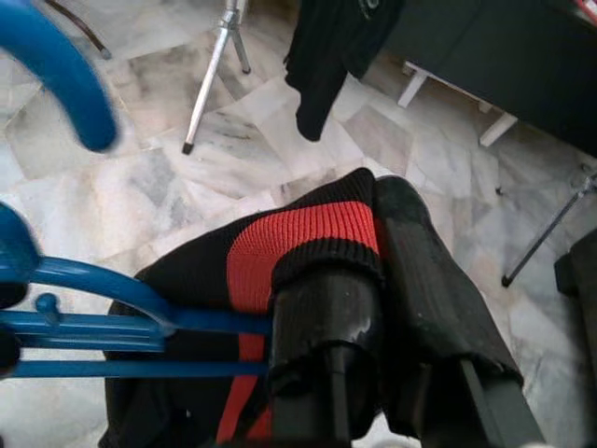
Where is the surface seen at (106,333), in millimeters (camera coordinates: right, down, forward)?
(-70, 42, 138)

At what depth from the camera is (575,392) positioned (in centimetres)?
107.2

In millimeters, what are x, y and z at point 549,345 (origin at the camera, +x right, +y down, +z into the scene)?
(755, 378, 1131)

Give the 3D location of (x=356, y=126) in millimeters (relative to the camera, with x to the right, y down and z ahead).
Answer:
(208, -334, 1354)

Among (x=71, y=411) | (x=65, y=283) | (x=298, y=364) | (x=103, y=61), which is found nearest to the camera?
(x=298, y=364)

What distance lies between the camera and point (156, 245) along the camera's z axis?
91.7 centimetres

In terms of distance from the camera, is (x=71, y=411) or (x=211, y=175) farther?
(x=211, y=175)

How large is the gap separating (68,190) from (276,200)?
1.728 ft

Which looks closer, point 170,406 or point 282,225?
point 282,225

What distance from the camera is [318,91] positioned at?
911 millimetres

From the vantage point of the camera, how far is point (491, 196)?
139.9 centimetres

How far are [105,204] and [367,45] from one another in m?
0.714

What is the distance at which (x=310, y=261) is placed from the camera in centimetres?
6.2

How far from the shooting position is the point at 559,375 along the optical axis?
108.4 cm

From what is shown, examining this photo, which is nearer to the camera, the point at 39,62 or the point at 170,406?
the point at 39,62

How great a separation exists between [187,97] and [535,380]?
1313mm

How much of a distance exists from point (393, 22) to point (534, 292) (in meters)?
0.979

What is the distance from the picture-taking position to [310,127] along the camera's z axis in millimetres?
976

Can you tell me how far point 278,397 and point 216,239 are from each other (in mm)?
45

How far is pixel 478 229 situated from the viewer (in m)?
1.289

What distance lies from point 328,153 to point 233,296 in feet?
3.836

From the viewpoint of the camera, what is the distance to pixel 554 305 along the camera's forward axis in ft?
4.007

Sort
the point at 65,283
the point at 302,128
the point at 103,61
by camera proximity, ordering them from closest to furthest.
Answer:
the point at 65,283
the point at 302,128
the point at 103,61
